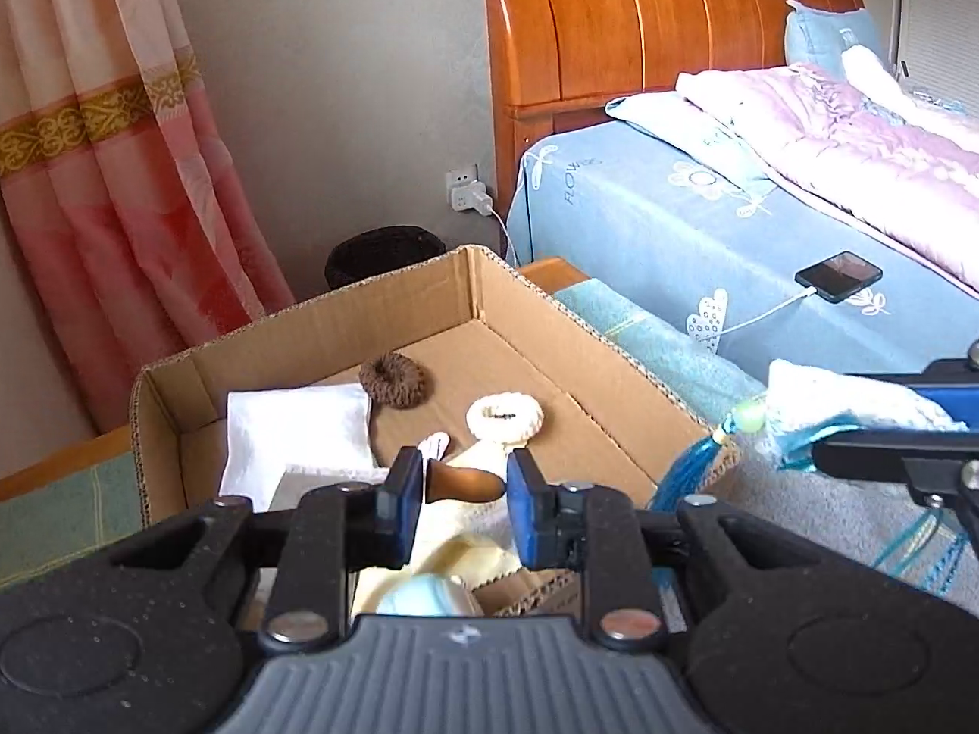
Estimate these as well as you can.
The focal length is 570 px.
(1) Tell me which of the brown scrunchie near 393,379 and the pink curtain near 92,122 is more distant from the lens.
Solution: pink curtain
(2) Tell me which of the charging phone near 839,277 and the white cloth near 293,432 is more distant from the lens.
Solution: charging phone
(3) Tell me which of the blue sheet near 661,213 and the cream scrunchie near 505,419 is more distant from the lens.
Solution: blue sheet
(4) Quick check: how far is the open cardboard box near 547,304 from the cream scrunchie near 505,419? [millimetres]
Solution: 72
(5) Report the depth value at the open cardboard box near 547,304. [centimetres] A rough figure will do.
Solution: 33
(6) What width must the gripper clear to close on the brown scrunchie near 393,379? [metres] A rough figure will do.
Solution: 0.04
